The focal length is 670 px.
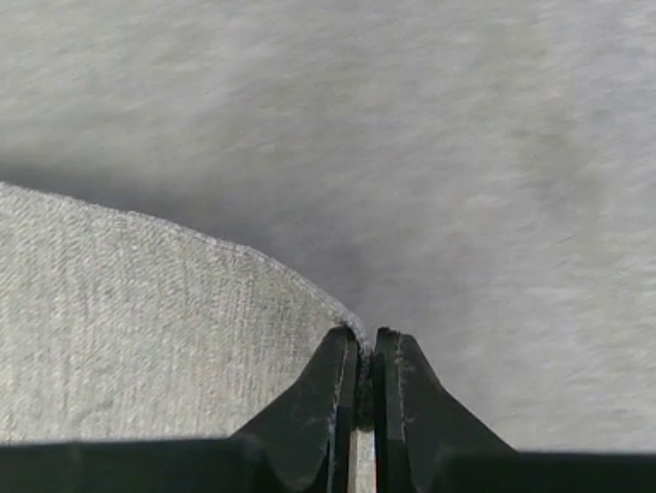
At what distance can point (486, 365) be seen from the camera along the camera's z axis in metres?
0.185

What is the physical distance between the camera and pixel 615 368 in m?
0.187

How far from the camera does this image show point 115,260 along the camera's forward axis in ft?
0.572

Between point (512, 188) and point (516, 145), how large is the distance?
0.011 meters

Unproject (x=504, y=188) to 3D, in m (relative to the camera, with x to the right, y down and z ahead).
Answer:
(0.047, -0.016, 0.178)

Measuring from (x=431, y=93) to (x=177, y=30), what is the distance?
65 mm

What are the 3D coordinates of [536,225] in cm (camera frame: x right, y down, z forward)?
(5.7, -0.6, 18.0)

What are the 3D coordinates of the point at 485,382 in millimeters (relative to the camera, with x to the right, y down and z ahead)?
(44, 38, 186)

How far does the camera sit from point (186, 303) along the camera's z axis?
17.7 cm

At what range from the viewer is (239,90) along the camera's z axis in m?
0.171

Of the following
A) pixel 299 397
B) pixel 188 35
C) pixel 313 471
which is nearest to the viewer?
pixel 313 471

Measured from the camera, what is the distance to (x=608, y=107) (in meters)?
0.176

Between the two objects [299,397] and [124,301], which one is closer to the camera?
[299,397]

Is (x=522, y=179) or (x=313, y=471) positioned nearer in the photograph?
(x=313, y=471)

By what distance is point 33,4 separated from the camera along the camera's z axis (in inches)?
6.51

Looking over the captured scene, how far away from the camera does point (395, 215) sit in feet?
0.582

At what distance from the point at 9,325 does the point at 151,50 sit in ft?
0.257

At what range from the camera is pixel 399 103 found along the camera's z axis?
173 mm

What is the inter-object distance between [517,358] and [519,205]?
43mm

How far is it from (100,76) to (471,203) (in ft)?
0.322

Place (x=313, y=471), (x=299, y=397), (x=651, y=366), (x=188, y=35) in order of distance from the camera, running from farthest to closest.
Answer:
(x=651, y=366) > (x=188, y=35) > (x=299, y=397) > (x=313, y=471)

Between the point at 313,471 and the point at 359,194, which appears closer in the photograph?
the point at 313,471

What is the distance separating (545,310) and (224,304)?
0.088 meters
